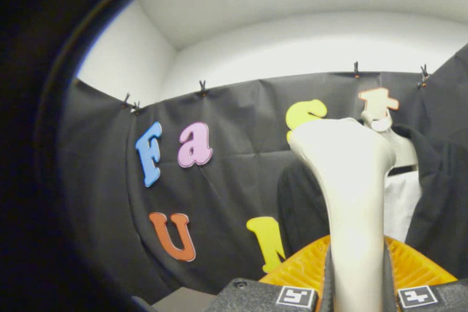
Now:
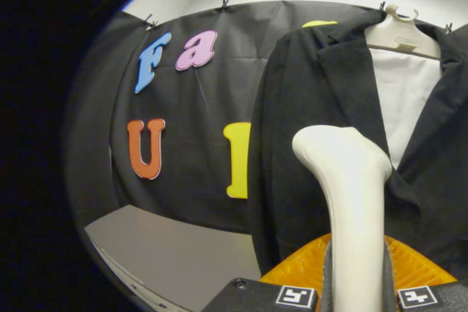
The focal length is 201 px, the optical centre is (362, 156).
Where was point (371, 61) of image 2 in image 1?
hidden
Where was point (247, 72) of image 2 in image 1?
[250, 168]
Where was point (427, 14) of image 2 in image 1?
[403, 62]
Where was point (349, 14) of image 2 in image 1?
[328, 85]
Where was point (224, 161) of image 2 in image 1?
[254, 248]
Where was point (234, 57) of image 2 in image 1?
[233, 153]
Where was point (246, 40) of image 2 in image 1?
[238, 133]
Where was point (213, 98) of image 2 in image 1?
[226, 194]
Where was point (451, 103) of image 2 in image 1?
[432, 217]
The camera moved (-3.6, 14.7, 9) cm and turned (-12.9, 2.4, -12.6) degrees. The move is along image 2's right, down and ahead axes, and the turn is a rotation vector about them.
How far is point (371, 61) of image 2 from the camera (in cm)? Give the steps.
Same point in image 1: hidden, so can't triangulate
Estimated depth ≈ 24.5 cm
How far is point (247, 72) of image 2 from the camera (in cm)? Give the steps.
Same point in image 1: (250, 168)
Lens distortion: too large to triangulate
Estimated depth ≈ 58.5 cm
